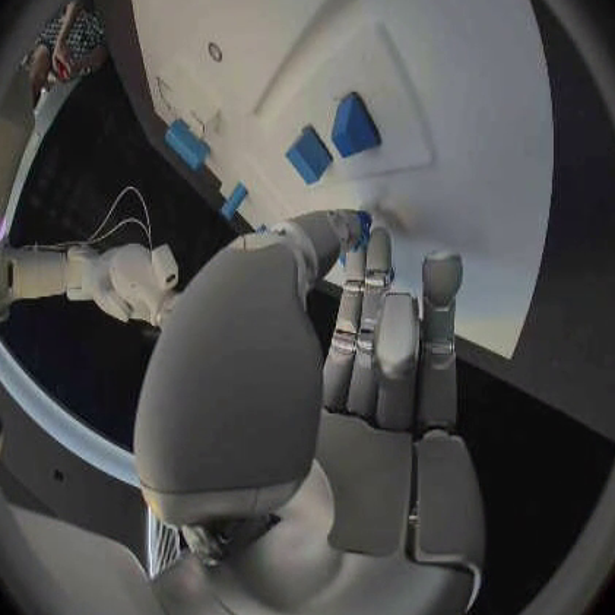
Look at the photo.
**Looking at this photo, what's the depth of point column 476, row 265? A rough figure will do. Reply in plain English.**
It's about 9 cm away.

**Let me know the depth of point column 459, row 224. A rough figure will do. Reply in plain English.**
Maybe 8 cm.

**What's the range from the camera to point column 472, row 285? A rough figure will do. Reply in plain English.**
I'd estimate 11 cm.

